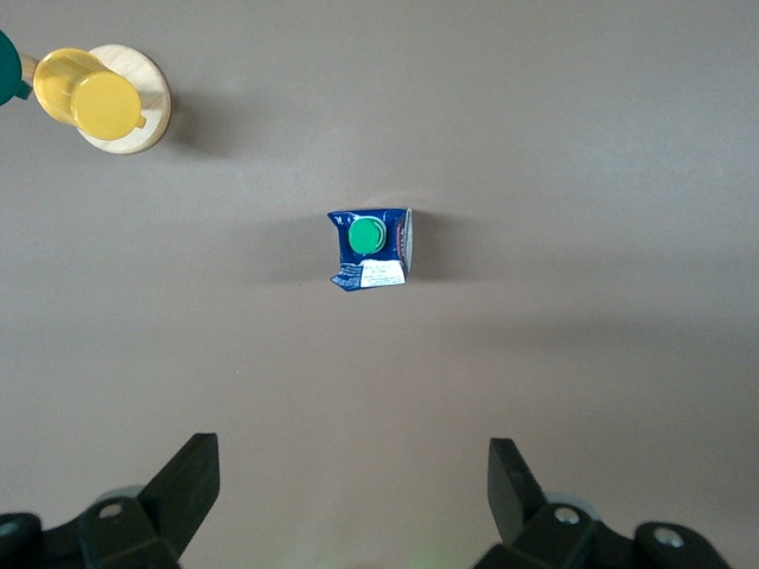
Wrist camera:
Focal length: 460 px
Operator: Please say distance from gripper finger tip until the green cap located at column 368, row 231.
[A] 260 mm
[B] 97 mm
[C] 159 mm
[D] 59 mm
Robot: A
